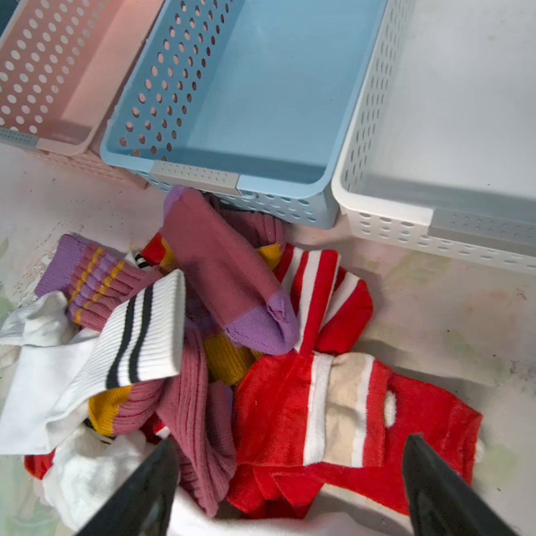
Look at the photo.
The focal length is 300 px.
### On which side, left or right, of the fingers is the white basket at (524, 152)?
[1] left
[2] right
2

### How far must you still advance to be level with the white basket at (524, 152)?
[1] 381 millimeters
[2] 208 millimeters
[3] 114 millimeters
2

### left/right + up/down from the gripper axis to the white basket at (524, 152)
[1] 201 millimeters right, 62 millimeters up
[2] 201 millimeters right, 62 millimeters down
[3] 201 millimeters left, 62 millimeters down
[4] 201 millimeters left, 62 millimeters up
1

